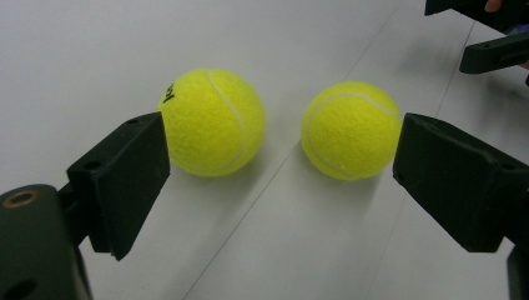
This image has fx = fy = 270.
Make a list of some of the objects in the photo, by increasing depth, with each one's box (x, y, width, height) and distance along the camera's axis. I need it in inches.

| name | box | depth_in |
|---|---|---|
| yellow tennis ball | [158, 69, 108, 107] | 5.6 |
| yellow tennis ball | [302, 81, 100, 99] | 6.2 |

